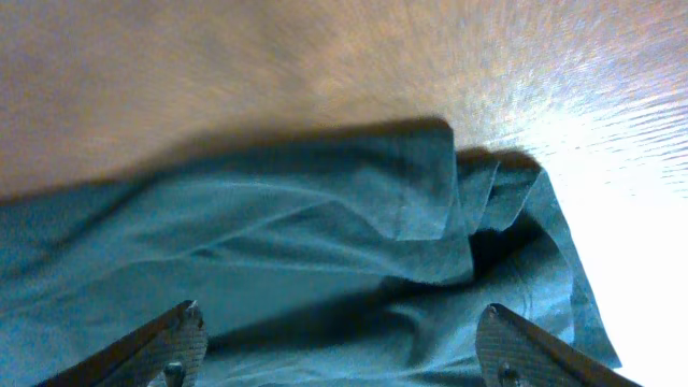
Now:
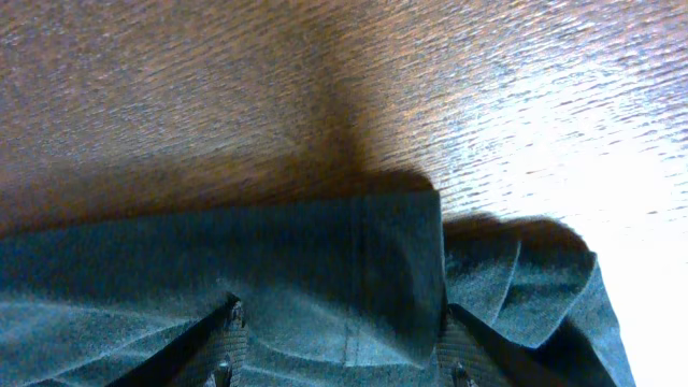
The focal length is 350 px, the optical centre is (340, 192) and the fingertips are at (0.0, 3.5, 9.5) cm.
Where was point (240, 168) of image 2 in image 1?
[341, 113]
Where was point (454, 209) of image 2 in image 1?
[463, 142]
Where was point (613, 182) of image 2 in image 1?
[553, 127]
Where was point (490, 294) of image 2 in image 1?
[482, 187]
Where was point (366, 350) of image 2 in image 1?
[411, 219]
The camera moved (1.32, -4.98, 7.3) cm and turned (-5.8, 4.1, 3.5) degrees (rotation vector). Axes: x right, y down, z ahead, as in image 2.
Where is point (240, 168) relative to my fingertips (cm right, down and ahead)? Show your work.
Same point in image 1: (341, 113)
Lens distortion: small
With the camera's turn undone = (341, 113) rotated by (5.8, -4.1, -3.5) degrees = (309, 75)
Parallax in y = 75 - 168 = -93 px
Pixels from centre = 75 - 192 = -117 px
Depth = (focal length × move down - pixels from centre × move ahead) / parallax = (350 × (-4.98) - (-117) × 7.3) / (-93) = (-1743 - (-854.1)) / (-93) = -888.9 / (-93) = 9.6 cm
Right of the camera = (x - centre x) × depth / focal length = (240 - 340) × 9.6 / 350 = -2.7 cm
Down from the camera = (y - centre y) × depth / focal length = (168 - 192) × 9.6 / 350 = -0.7 cm
Offset = (right, down, depth) - fingertips = (-2.7, -0.7, 9.6) - (0.0, 3.5, 9.5) = (-2.7, -4.2, 0.1) cm
Between the fingers? no
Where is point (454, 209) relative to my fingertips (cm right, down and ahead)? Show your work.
Same point in image 1: (463, 142)
Lens distortion: small
With the camera's turn undone = (463, 142) rotated by (5.8, -4.1, -3.5) degrees = (433, 100)
Parallax in y = 100 - 209 = -109 px
Pixels from centre = 100 - 192 = -92 px
Depth = (focal length × move down - pixels from centre × move ahead) / parallax = (350 × (-4.98) - (-92) × 7.3) / (-109) = (-1743 - (-671.6)) / (-109) = -1071.4 / (-109) = 9.8 cm
Right of the camera = (x - centre x) × depth / focal length = (454 - 340) × 9.8 / 350 = 3.2 cm
Down from the camera = (y - centre y) × depth / focal length = (209 - 192) × 9.8 / 350 = 0.5 cm
Offset = (right, down, depth) - fingertips = (3.2, 0.5, 9.8) - (0.0, 3.5, 9.5) = (3.2, -3.0, 0.3) cm
Between the fingers? no
